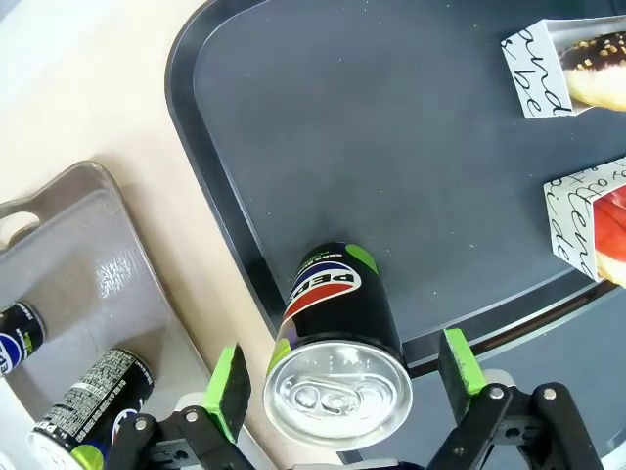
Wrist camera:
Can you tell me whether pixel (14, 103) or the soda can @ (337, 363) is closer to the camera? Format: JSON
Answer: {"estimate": "soda can @ (337, 363)"}
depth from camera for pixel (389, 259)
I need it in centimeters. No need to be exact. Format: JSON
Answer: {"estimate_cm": 22}
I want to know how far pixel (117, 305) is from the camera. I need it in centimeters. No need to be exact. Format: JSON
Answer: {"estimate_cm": 23}
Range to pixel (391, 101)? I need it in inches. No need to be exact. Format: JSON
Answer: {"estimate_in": 7}
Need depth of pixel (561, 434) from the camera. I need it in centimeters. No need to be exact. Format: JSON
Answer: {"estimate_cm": 7}
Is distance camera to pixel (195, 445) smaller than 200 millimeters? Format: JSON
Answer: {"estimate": true}
